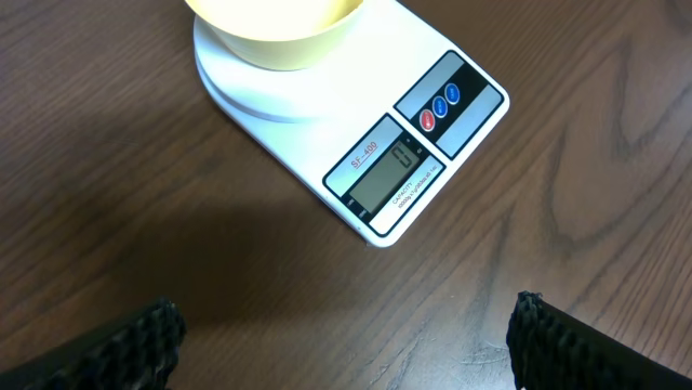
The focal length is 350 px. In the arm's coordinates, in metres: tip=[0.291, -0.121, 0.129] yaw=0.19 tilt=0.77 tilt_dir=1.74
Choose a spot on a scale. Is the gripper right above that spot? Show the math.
Scale: at (373, 120)
Where the gripper would land: (341, 314)
Gap right in the image ≈ 0.020 m
Gap up in the image ≈ 0.124 m
Image right, in the arm's axes = (cos(yaw), sin(yaw)) = (cos(0.19), sin(0.19)) = (0.982, 0.189)
Image up, in the arm's axes = (-sin(yaw), cos(yaw)) = (-0.189, 0.982)
Move = gap right * image right + gap up * image up = 0.020 * (0.982, 0.189) + 0.124 * (-0.189, 0.982) = (-0.004, 0.126) m
New position = tip + move = (0.291, -0.121) + (-0.004, 0.126) = (0.287, 0.005) m
Distance to move = sqrt((-0.004)^2 + 0.126^2) = 0.126 m
Lined up (within 0.02 m)? 0.126 >= 0.02, so no
